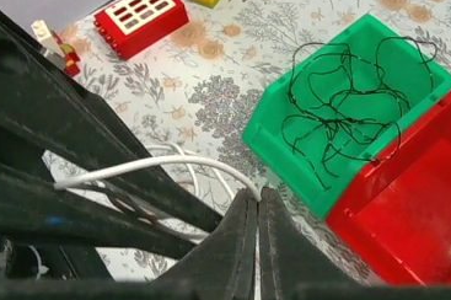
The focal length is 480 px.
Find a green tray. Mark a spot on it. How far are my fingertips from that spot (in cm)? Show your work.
Where the fingertips would meet: at (258, 200), depth ≈ 14.9 cm
Green tray: at (269, 133), depth ≈ 48.0 cm
Forward = object depth - fingertip depth = 48.0 - 14.9 = 33.1 cm
Right of the fingertips ≈ 0.8 cm
Down from the fingertips ≈ -2.4 cm
Total distance = √(forward² + right² + down²) = √(33.1² + 0.8² + (-2.4)²) = 33.2 cm
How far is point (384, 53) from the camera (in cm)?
50.0
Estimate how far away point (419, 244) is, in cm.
45.7
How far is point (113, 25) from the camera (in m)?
0.58
